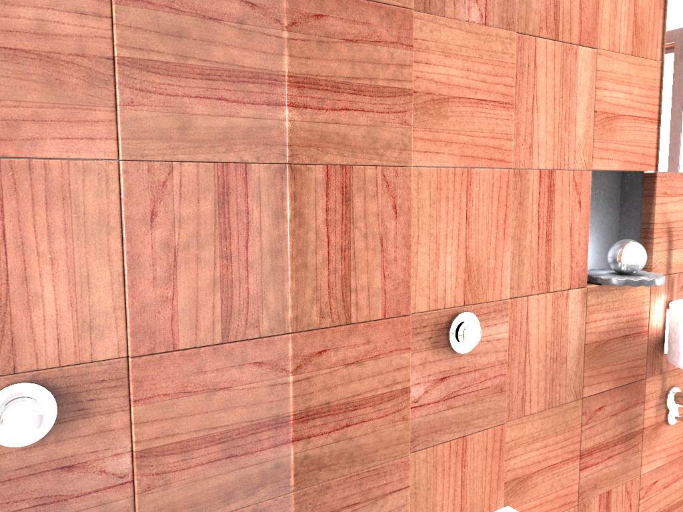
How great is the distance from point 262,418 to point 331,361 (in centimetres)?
21

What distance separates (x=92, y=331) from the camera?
0.93 m

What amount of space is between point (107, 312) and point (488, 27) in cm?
70

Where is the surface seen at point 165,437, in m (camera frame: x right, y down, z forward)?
(-0.30, 0.31, 1.01)

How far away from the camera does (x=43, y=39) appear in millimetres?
860

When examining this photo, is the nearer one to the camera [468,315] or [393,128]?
[468,315]

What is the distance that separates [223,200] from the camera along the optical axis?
1.02 m

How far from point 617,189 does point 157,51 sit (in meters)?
0.73

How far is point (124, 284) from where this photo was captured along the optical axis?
959 millimetres

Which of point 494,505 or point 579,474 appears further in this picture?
point 494,505

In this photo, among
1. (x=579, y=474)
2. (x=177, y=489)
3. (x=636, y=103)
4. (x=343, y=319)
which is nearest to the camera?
(x=636, y=103)

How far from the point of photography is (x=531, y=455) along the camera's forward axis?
2.14 feet

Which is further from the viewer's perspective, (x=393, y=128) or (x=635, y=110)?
(x=393, y=128)

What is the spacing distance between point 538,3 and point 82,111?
66cm

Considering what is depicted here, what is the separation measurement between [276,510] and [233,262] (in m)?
0.49

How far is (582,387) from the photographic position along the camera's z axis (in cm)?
59

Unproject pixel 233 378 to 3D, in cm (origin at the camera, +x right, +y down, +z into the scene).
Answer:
(-19, 22, 106)

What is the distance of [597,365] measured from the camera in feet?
1.89

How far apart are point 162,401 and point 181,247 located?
10.3 inches

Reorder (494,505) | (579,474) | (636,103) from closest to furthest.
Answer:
(636,103), (579,474), (494,505)

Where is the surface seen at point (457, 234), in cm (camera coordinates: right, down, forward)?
(14, -3, 73)

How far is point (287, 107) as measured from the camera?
107 cm

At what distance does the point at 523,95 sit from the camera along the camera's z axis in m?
0.63
